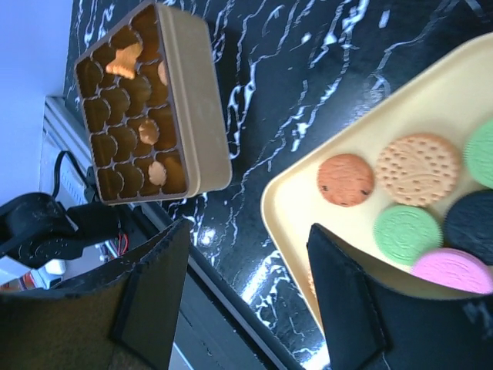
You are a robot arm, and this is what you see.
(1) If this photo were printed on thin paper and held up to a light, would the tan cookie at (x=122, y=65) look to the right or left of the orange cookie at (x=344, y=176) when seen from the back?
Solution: right
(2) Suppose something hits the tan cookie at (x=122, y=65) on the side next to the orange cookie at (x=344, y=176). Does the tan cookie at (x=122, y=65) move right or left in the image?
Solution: left
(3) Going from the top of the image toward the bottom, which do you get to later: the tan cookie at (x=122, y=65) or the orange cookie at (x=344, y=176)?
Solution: the orange cookie
